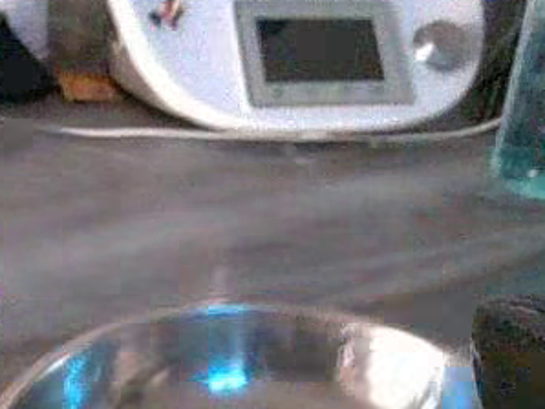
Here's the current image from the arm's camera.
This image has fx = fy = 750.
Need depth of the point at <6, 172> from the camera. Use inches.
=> about 17.2 in
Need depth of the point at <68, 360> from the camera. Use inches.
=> about 8.4 in
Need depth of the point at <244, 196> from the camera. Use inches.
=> about 17.1 in
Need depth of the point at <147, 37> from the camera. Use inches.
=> about 19.2 in
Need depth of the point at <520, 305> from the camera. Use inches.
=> about 3.9 in
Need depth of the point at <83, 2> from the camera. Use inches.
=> about 23.7 in
